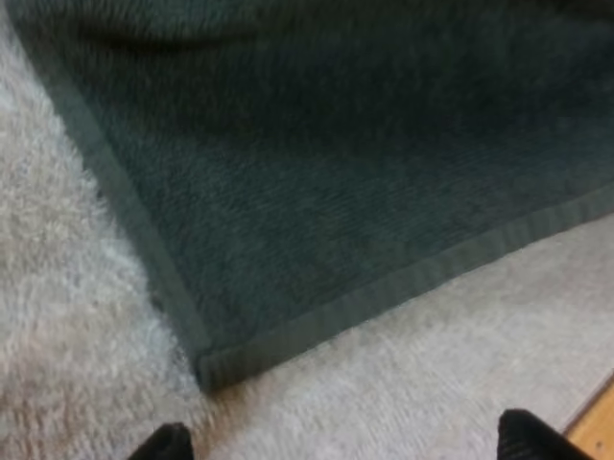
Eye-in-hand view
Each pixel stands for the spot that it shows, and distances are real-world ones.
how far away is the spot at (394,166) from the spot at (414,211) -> 1.9 cm
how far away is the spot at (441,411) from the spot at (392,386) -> 2.6 cm
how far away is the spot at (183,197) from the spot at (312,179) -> 4.7 cm
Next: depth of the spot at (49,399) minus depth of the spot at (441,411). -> -6.7 cm
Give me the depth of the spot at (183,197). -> 18.4 cm
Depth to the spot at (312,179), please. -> 20.8 cm
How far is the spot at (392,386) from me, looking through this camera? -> 21.5 cm
